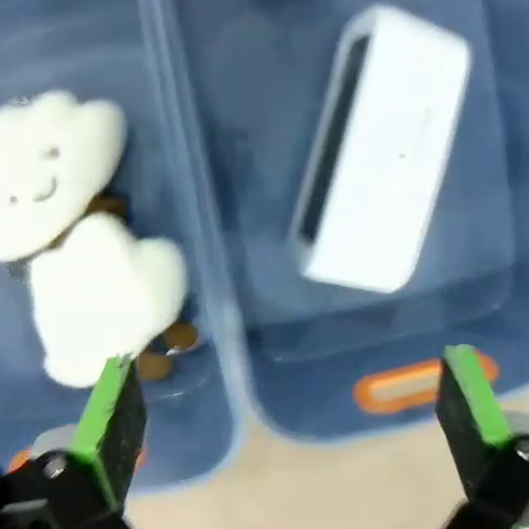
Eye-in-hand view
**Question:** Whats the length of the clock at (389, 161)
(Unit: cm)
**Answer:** about 13.5 cm

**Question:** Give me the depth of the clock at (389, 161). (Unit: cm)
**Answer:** about 24.3 cm

